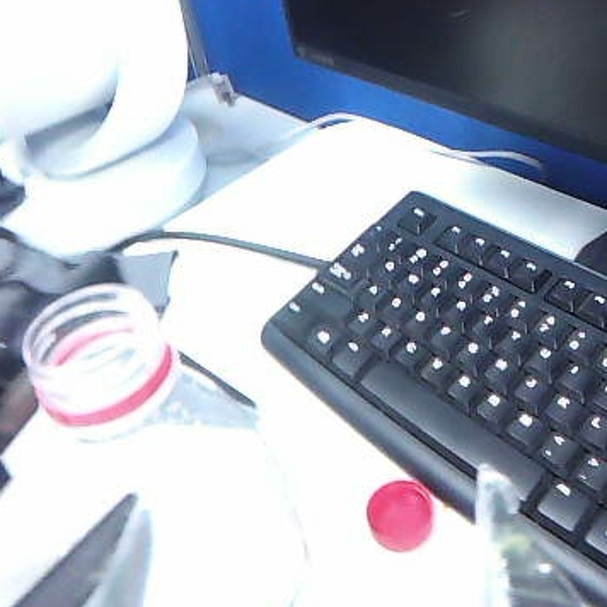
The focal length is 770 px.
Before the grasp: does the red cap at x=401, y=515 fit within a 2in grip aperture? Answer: yes
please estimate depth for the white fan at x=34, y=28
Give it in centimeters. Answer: 53.1cm
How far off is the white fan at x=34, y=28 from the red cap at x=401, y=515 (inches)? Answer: 15.6in
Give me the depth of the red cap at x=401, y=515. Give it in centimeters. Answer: 37.2cm
